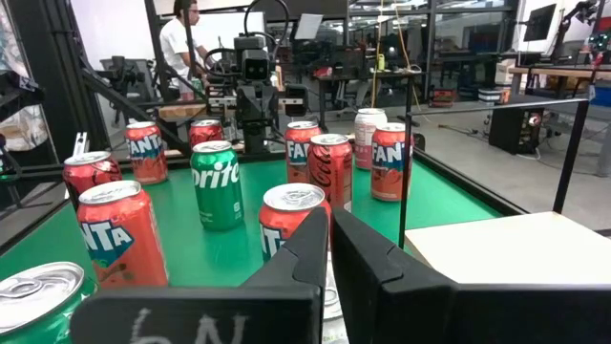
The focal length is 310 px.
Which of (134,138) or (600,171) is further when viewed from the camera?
(600,171)

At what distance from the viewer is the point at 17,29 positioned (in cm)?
138.4

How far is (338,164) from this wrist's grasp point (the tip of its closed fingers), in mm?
319

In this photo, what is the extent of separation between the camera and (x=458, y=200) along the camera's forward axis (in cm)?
46.1

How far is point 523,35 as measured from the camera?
1929 mm

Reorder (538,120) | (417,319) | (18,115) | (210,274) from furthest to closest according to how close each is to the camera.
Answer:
(538,120)
(18,115)
(210,274)
(417,319)

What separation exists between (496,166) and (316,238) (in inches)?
100.25

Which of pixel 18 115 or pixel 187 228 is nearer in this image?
pixel 187 228

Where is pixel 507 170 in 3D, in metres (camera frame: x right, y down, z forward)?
(1.415, 0.011, 2.137)

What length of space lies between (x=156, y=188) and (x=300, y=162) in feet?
0.955

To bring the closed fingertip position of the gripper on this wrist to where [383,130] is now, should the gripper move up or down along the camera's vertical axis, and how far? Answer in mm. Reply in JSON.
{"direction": "up", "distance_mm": 70}

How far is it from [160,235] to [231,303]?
438mm

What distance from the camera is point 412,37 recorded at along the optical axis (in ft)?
8.187

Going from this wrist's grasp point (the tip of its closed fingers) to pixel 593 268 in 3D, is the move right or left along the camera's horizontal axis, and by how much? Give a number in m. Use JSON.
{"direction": "right", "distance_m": 0.234}

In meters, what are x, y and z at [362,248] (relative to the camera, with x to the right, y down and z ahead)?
(0.014, 0.019, 0.073)

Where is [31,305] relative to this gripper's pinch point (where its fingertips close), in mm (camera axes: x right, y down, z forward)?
(-148, 50, 45)

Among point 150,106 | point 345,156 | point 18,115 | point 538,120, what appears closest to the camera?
point 345,156

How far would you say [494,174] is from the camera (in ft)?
6.888

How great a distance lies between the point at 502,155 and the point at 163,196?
2.595 meters

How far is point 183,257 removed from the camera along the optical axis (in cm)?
37.6

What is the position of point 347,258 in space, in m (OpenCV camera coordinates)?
(0.011, 0.023, 0.080)

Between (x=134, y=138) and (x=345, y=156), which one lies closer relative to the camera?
(x=345, y=156)

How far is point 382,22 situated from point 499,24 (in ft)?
2.974

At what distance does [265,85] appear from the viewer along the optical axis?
544 mm

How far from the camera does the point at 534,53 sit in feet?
5.917

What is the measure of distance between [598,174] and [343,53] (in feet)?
6.045

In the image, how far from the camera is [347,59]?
1814 mm
